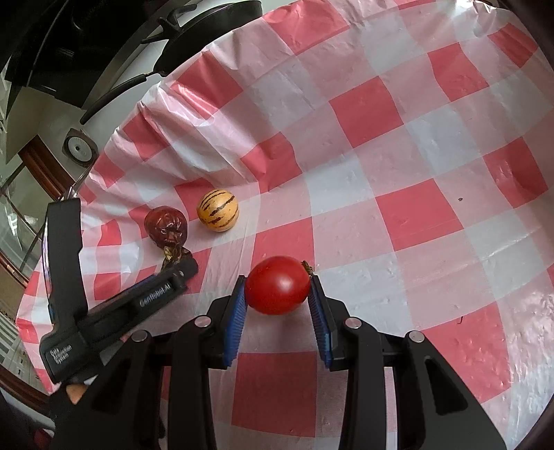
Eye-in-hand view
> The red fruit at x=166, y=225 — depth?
0.232 m.
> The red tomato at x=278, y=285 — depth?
0.100 m.
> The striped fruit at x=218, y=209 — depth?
0.205 m.
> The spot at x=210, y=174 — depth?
0.229 m.
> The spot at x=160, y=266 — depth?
0.258 m.
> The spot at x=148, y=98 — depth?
0.154 m.
